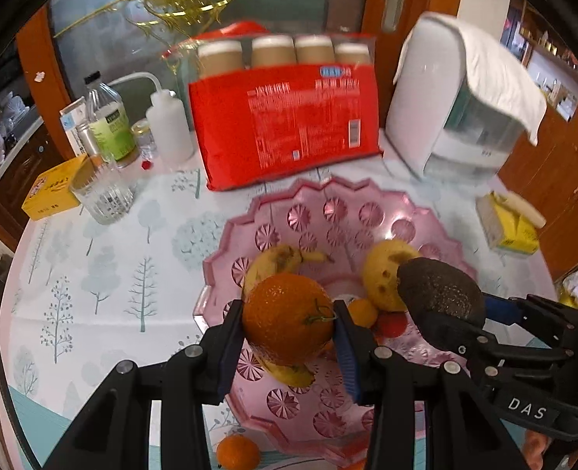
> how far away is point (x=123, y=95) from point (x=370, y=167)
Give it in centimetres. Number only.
46.0
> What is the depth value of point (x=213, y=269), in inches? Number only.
7.6
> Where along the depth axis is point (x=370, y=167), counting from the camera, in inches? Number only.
15.0
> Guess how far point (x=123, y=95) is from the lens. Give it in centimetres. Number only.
29.3
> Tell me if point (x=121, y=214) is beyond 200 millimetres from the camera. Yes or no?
yes
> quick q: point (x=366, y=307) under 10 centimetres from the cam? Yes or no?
no
